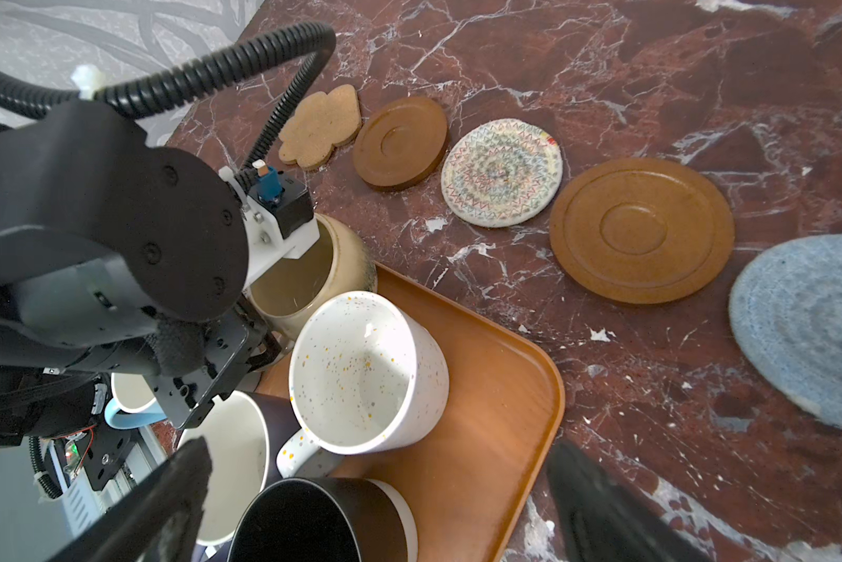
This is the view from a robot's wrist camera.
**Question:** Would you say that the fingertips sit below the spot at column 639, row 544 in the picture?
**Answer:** No.

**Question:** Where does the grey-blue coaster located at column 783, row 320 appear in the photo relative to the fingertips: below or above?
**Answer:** The grey-blue coaster located at column 783, row 320 appears above the fingertips in the photo.

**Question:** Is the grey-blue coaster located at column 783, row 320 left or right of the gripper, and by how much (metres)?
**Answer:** Relative to the jaws, the side-to-side position of the grey-blue coaster located at column 783, row 320 is 0.245 metres to the right.

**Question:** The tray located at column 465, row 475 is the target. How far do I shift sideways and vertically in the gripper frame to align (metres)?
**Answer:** The sideways and vertical offset from the gripper's axis to the tray located at column 465, row 475 is 0.068 metres to the right and 0.158 metres down.

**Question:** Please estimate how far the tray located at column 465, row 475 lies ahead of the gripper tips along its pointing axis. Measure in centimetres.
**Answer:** The fingertips would come level with the tray located at column 465, row 475 after a forward move of 9.7 centimetres.

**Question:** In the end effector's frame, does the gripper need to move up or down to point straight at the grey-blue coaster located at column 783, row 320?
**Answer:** For pointing at the grey-blue coaster located at column 783, row 320, the required vertical shift in the tool frame is down.

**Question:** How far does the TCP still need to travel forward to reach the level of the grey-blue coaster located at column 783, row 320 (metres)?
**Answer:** Measured along the approach axis, the fingertips are short of the grey-blue coaster located at column 783, row 320 by 0.106 metres.

